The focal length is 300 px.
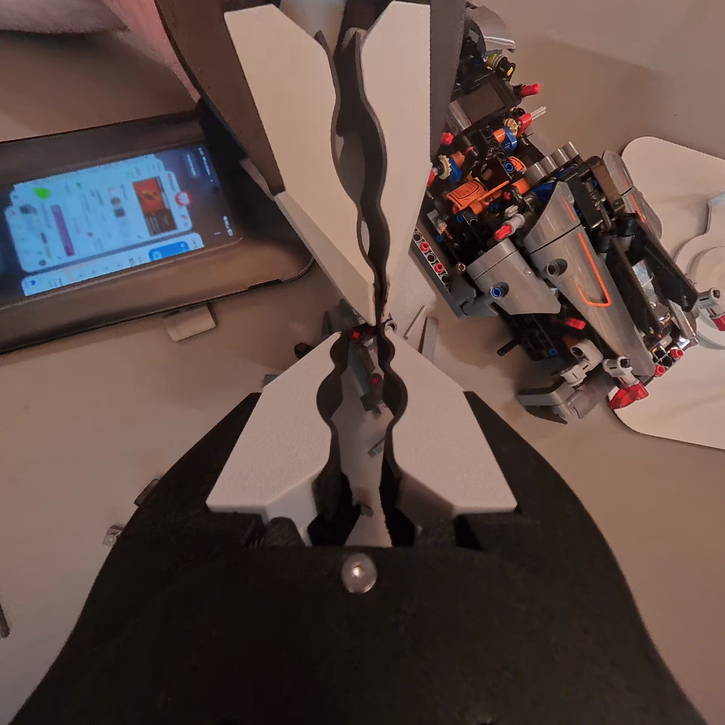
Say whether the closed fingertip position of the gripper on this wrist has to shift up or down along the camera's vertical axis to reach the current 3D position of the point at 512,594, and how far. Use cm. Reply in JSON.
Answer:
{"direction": "down", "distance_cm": 5.1}

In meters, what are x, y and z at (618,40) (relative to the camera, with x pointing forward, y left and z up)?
(0.248, -0.208, 0.262)

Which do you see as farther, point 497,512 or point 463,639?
point 497,512

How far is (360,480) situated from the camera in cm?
17.6

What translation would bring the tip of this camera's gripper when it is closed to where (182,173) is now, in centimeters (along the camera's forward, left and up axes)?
(1.4, 9.9, 8.9)

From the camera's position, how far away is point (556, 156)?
0.153 metres

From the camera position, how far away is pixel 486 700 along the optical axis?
3.8 cm

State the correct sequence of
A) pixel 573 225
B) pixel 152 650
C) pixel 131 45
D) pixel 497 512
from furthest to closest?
pixel 131 45
pixel 573 225
pixel 497 512
pixel 152 650

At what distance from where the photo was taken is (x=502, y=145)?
19.5 cm

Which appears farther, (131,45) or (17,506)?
(131,45)

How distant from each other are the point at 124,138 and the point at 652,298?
291 mm

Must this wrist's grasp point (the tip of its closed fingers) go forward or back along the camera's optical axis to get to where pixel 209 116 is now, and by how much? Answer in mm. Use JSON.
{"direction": "forward", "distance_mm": 23}

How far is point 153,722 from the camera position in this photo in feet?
0.118

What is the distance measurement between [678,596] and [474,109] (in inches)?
12.69

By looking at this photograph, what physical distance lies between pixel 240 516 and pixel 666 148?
371mm

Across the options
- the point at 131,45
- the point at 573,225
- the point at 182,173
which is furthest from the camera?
the point at 131,45

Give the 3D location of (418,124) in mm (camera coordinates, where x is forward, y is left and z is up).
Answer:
(106, -20, 83)

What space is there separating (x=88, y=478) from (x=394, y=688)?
7.37 inches

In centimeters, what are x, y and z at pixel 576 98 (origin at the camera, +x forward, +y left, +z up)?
(23.4, -16.5, 20.3)

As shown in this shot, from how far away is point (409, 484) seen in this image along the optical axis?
0.225 feet

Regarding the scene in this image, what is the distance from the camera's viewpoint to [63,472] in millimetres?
155

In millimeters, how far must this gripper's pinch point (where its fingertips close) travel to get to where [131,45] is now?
232

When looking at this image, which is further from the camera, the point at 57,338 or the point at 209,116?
the point at 209,116

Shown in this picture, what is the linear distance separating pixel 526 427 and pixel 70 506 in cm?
25.7

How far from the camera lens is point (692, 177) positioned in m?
0.236

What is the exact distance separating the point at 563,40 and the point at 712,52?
145mm

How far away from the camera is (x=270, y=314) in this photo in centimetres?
18.0
